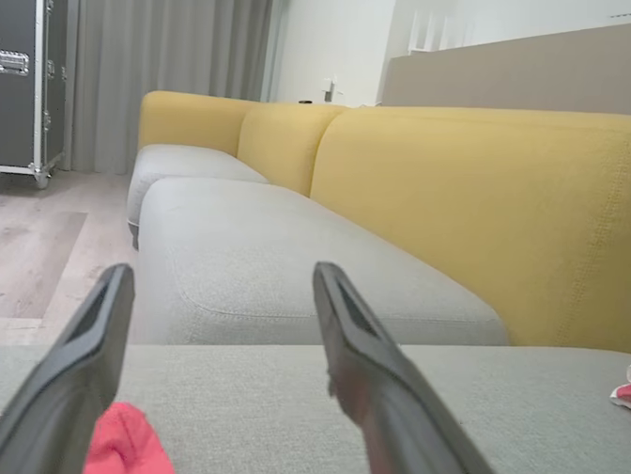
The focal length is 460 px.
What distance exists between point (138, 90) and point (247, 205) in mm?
2603

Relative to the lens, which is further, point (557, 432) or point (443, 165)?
point (443, 165)

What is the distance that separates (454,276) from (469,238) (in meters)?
0.084

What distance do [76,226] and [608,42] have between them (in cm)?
190.3

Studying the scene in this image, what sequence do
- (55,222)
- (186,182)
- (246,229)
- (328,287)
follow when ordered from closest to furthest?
(328,287)
(246,229)
(186,182)
(55,222)

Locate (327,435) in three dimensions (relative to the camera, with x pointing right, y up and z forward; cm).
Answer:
(0.8, -14.0, 33.0)

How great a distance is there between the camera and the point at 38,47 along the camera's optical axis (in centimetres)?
203.6

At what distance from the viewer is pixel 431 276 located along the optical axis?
896 mm

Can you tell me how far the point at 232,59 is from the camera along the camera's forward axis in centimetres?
346.9

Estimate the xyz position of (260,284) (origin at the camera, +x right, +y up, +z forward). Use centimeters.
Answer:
(-8.2, -7.1, 68.5)

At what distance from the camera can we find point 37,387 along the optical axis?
0.063 metres

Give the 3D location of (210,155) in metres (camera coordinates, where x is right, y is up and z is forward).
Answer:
(-0.538, 0.423, 2.336)

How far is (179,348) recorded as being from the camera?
43.5 centimetres

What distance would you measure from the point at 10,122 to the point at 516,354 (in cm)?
241.8

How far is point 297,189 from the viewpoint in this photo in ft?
5.923

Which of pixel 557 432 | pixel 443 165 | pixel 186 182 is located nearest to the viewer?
pixel 557 432

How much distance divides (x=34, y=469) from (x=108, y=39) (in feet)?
12.017

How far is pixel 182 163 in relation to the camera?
1919 millimetres

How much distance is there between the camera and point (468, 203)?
0.988 meters

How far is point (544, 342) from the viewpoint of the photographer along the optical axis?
81.7 centimetres

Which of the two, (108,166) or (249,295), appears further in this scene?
(108,166)

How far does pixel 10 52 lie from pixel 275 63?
70.33 inches
